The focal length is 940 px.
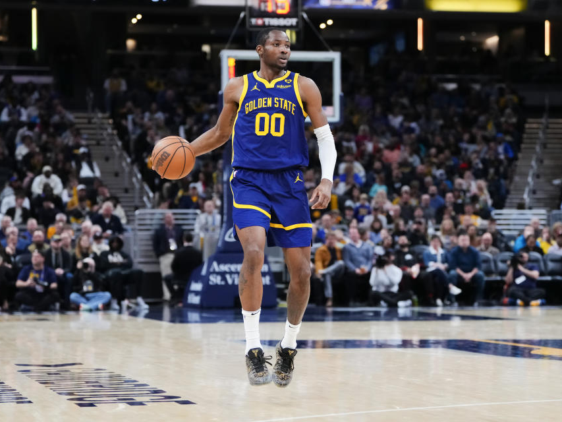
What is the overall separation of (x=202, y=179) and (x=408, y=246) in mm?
5166

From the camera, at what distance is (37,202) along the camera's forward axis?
1688 centimetres

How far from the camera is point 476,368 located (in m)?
6.41

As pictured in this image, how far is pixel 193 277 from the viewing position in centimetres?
1450

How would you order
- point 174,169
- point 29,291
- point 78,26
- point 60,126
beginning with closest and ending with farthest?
point 174,169
point 29,291
point 60,126
point 78,26

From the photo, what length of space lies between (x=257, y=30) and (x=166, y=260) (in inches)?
167

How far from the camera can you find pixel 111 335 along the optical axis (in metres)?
9.37

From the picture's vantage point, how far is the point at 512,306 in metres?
15.0

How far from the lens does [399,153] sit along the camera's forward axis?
843 inches

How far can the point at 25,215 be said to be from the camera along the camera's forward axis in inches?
652

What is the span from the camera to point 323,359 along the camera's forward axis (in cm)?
700

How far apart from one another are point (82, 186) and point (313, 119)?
12063 millimetres

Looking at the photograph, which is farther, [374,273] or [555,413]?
[374,273]

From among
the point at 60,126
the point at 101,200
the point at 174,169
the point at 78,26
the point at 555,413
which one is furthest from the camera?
the point at 78,26

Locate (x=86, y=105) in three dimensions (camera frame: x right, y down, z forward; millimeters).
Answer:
(-5083, -2766, 24454)

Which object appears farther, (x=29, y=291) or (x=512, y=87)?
(x=512, y=87)

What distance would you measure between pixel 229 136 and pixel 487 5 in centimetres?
1913

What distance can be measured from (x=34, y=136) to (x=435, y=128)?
9.84m

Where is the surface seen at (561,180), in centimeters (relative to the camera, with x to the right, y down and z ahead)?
(675, -72, 2254)

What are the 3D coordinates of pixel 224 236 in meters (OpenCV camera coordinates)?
(-0.83, 0.38, 13.90)

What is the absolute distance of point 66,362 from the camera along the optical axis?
6.88m

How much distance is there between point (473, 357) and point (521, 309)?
7050 mm

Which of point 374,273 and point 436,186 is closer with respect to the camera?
point 374,273
